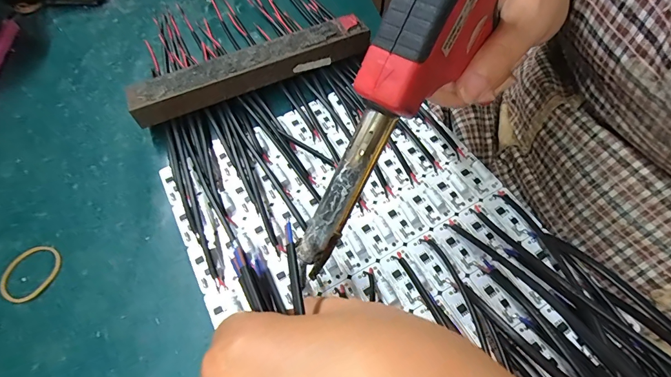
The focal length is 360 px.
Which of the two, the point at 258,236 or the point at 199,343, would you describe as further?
the point at 258,236

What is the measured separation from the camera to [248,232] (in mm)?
233

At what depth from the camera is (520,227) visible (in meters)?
0.22

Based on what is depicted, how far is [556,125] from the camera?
27.2cm

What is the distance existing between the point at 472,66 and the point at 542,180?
0.15 meters

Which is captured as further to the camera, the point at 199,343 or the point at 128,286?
the point at 128,286

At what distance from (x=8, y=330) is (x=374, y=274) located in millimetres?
214

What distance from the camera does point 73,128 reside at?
303 mm

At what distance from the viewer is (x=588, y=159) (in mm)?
252

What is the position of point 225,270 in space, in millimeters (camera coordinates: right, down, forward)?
(-66, 50, 222)

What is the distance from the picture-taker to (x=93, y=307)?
8.65 inches

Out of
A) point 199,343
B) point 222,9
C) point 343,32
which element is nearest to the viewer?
point 199,343

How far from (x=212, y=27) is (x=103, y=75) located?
0.11 m

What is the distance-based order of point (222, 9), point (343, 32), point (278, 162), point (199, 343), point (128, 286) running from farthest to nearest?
point (222, 9), point (343, 32), point (278, 162), point (128, 286), point (199, 343)

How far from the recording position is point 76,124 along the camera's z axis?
1.002 ft

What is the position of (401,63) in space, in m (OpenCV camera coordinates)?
(0.028, -0.052, 0.150)

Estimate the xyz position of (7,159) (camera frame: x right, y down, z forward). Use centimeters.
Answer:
(-25.1, -2.2, 29.1)

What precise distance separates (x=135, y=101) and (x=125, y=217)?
0.08 meters

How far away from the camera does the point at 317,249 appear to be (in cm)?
18.2

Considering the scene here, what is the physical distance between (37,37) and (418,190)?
0.42 metres

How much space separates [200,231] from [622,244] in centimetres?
28.5

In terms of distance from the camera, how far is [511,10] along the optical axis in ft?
0.62

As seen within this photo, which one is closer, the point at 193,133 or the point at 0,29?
the point at 193,133
